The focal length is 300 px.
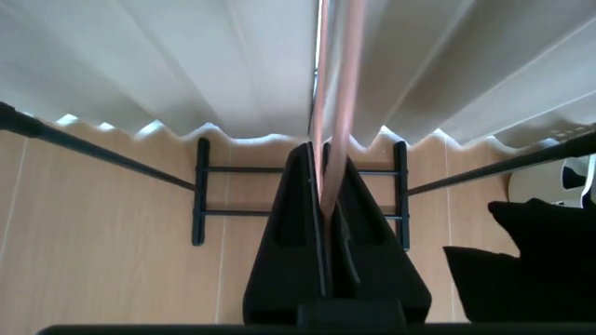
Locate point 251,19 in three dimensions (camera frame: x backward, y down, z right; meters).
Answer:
(-0.539, -0.268, -0.077)

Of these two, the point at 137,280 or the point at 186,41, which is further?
the point at 137,280

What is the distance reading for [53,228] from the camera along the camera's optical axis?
1116 mm

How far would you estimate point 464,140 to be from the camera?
108.7 centimetres

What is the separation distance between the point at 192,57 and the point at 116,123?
0.59 m

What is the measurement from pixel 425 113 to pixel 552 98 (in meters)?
0.29

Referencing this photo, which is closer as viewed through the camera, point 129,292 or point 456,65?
point 456,65

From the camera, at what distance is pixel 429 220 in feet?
3.66

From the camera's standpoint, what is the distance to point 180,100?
904mm

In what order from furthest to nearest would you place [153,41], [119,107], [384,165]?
[384,165] → [119,107] → [153,41]

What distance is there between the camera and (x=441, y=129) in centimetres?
111.2

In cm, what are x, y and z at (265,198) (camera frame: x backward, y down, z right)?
(-113.5, 11.3, -11.0)

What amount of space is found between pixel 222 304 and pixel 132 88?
2.463ft

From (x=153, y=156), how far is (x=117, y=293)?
50.6cm

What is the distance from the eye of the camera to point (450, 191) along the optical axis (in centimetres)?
113.8

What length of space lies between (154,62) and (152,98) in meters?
0.21

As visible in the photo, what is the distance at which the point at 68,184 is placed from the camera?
1.16 metres

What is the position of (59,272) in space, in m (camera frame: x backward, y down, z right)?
(-1.073, 0.372, -0.845)

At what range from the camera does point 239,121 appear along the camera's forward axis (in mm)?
1025

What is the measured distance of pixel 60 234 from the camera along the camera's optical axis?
110.9cm

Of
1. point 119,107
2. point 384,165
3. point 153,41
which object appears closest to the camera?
point 153,41

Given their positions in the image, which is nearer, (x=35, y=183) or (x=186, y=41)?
(x=186, y=41)

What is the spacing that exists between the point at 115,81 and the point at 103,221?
0.59 metres
